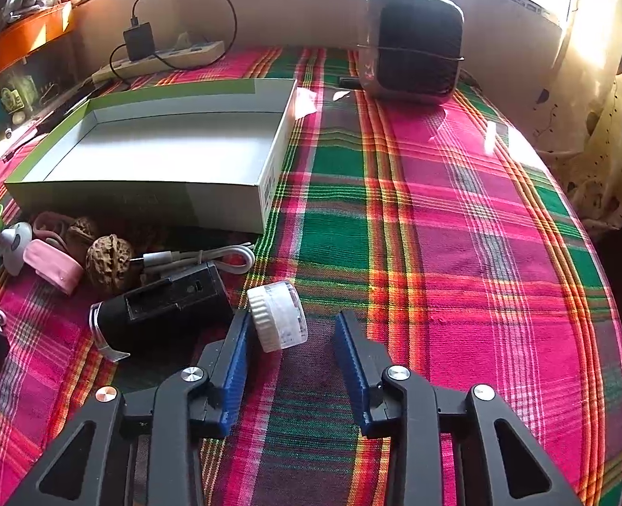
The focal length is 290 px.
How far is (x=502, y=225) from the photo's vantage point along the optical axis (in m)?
0.174

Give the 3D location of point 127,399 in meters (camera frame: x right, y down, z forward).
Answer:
(-0.053, 0.044, 0.065)

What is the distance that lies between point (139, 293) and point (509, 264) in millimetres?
205

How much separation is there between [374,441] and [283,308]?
67mm

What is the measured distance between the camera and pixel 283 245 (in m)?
0.154

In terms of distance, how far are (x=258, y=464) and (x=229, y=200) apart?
0.121 m

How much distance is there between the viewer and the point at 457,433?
0.215ft

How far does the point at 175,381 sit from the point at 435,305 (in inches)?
4.77

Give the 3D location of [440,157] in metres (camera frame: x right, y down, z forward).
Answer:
(0.110, -0.079, 0.219)

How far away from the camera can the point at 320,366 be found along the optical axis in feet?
0.386

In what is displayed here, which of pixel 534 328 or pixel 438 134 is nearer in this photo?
pixel 534 328

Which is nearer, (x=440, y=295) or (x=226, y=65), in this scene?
(x=440, y=295)

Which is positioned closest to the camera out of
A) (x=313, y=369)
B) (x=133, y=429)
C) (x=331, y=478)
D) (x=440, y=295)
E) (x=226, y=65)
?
(x=133, y=429)

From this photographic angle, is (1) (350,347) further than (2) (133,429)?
Yes

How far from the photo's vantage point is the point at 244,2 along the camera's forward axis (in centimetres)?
36.8

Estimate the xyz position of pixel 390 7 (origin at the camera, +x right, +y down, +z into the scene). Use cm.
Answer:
(8.1, -23.2, 19.7)

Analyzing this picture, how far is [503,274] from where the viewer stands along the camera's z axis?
149 millimetres

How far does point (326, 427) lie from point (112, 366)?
102 mm

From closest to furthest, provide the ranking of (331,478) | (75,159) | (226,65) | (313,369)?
1. (331,478)
2. (313,369)
3. (75,159)
4. (226,65)

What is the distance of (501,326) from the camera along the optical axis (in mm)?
129

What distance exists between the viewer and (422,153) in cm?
22.0

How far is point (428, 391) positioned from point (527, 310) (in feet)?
0.373

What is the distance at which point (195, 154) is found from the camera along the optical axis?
20.4 centimetres
